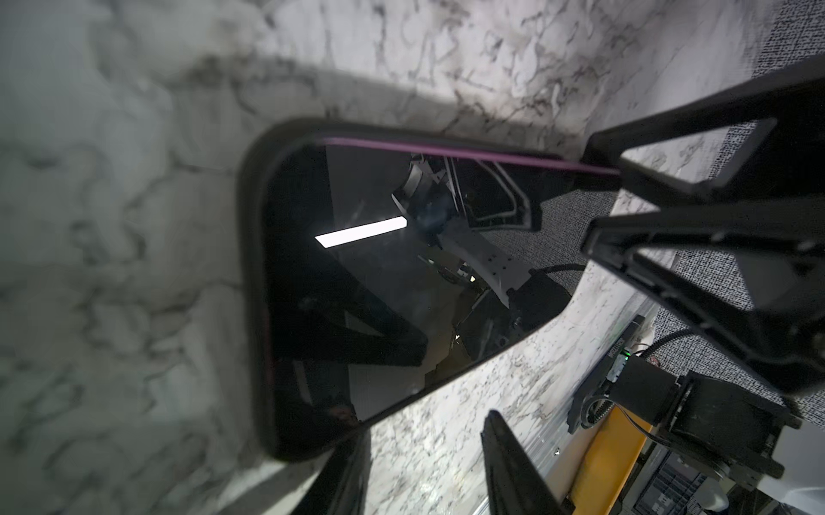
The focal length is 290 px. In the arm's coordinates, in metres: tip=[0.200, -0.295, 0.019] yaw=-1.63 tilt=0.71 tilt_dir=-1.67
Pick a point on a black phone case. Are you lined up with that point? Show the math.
Black phone case: at (252, 267)
Spot straight below the gripper: (395, 401)
Error right in the picture ~ -0.031 m
Error up in the picture ~ 0.062 m
Picture right, in the arm's axes = (cos(yaw), sin(yaw)) = (cos(-1.63), sin(-1.63)) = (-0.059, -0.998)
Picture up, in the arm's axes = (-sin(yaw), cos(yaw)) = (0.998, -0.059)
Move = error right * picture right + error up * picture up = -0.031 * (-0.059, -0.998) + 0.062 * (0.998, -0.059) = (0.064, 0.027) m
Goal = tip + move = (0.200, -0.295) + (0.064, 0.027) = (0.264, -0.268) m
Distance to move = sqrt(0.064**2 + 0.027**2) = 0.069 m
Lined up (within 0.02 m)? 0.069 >= 0.02, so no
